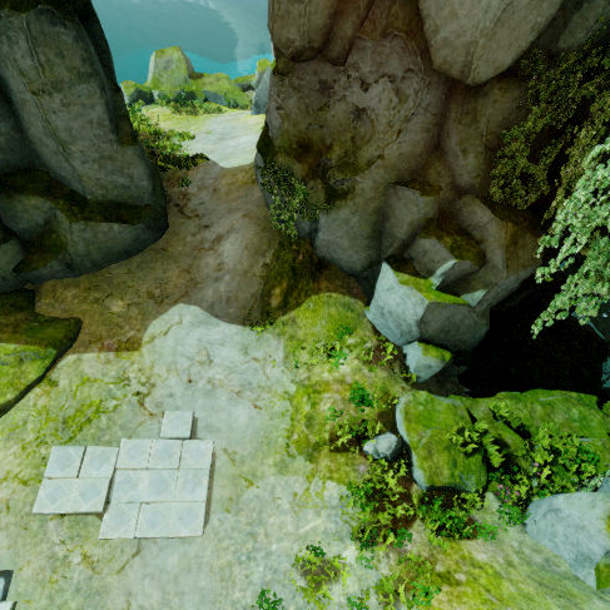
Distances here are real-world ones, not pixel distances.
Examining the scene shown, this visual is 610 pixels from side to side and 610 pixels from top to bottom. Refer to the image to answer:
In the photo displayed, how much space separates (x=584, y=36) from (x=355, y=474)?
36.0ft

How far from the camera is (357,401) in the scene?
1123cm

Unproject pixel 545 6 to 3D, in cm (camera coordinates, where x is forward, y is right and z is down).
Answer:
(767, 450, -552)

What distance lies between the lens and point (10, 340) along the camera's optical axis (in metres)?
11.9

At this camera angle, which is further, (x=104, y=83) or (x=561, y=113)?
(x=104, y=83)

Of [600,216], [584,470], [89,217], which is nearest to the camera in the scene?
[600,216]

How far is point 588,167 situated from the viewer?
8176 mm

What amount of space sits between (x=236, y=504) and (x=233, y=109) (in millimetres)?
25631

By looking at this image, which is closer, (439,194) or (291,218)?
(439,194)

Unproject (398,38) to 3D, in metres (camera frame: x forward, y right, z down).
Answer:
(9.29, 2.12, -5.93)

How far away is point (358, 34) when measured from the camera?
32.0ft

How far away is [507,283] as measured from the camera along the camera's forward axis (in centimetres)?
1055

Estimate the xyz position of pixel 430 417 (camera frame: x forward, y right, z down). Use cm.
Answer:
(1086, 351, 317)

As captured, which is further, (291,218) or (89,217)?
(89,217)

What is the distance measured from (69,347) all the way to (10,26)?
8.20 meters

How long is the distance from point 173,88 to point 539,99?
25783mm

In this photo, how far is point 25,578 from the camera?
888 cm

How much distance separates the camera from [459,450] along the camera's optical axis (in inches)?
407

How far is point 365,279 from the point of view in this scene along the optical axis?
1234 cm

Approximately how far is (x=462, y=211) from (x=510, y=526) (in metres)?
8.06

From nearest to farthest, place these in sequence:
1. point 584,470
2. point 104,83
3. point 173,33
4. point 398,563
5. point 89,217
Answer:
1. point 398,563
2. point 584,470
3. point 104,83
4. point 89,217
5. point 173,33

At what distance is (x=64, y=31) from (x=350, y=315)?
34.7 feet

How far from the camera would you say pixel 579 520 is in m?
7.79
